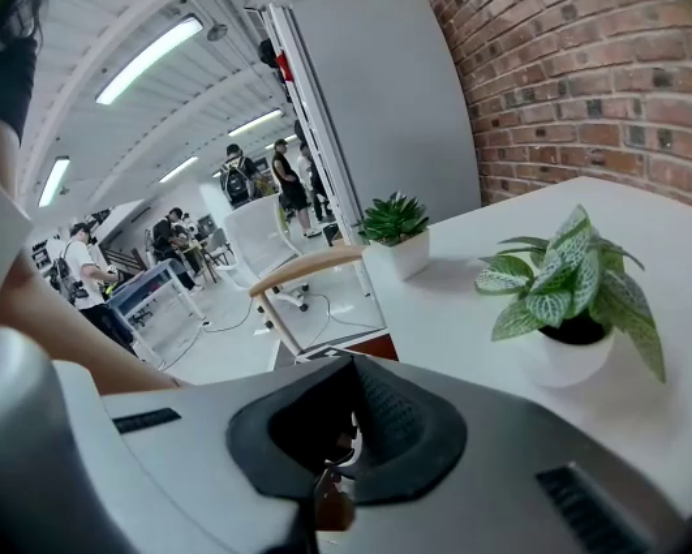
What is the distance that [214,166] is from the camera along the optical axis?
134.61 inches

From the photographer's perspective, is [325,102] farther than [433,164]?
No

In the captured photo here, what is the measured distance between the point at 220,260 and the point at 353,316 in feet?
10.010

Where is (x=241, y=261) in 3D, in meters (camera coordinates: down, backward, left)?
(-0.096, -1.238, 0.702)

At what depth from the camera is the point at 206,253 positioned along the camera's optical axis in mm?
2948

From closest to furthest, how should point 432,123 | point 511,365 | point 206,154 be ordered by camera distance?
point 511,365, point 432,123, point 206,154

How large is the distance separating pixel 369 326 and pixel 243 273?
3.036 feet

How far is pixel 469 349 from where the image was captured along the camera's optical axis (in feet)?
0.391

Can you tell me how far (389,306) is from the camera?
0.620ft

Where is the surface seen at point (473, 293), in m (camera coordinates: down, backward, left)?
(0.017, -0.157, -0.113)

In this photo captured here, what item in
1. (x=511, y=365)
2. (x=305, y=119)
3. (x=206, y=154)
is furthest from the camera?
(x=206, y=154)

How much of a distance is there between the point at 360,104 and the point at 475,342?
27.22 inches

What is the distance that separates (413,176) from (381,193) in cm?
13.3

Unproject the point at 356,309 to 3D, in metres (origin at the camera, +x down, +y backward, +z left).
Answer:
(0.236, -1.416, -0.074)

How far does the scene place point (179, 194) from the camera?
3527 mm

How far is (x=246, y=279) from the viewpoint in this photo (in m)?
1.310

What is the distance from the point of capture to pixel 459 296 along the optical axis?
0.531 feet

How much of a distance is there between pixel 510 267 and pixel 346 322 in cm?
128.8

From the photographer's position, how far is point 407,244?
0.603ft

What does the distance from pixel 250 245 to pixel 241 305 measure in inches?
45.79

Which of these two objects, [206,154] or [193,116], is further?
[206,154]

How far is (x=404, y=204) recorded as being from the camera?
0.181 metres
